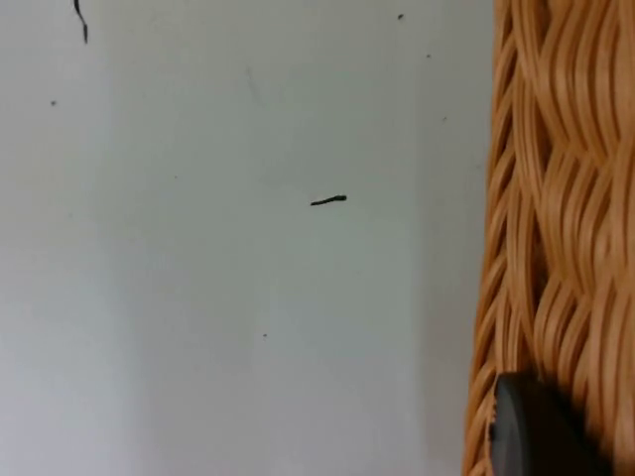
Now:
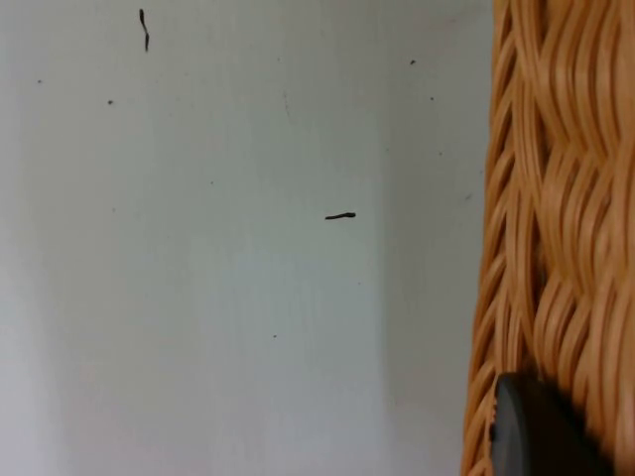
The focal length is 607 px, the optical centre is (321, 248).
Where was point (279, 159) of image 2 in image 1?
[251, 145]
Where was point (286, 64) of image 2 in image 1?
[247, 41]
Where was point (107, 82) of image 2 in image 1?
[52, 82]
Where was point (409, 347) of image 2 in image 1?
[423, 338]
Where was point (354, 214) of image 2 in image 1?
[345, 197]
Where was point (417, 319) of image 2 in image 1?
[429, 307]
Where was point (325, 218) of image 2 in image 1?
[311, 204]
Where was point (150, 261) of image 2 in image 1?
[119, 264]
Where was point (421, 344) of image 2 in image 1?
[437, 334]
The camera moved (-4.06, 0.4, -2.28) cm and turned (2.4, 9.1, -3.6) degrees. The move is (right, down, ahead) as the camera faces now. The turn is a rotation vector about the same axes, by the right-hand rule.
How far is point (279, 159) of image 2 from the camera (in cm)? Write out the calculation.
In image 1: (251, 145)
Lens distortion: small
With the camera's turn undone = (251, 145) rotated by (-2.4, -9.1, 3.6) degrees = (158, 161)
Disparity in x = 158 - 279 = -121 px
Pixels from centre = 158 - 321 = -163 px
Depth = (focal length · move right - pixels from centre · move ahead) / disparity = (607 · (-4.06) - (-163) · (-2.28)) / (-121) = (-2464.42 - 371.64) / (-121) = -2836.06 / (-121) = 23.4 cm
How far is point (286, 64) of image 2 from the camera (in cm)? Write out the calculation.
In image 1: (247, 41)
Lens distortion: small
With the camera's turn undone = (247, 41) rotated by (-2.4, -9.1, 3.6) degrees = (161, 56)
Disparity in x = 161 - 286 = -125 px
Pixels from centre = 161 - 321 = -160 px
Depth = (focal length · move right - pixels from centre · move ahead) / disparity = (607 · (-4.06) - (-160) · (-2.28)) / (-125) = (-2464.42 - 364.8) / (-125) = -2829.22 / (-125) = 22.6 cm
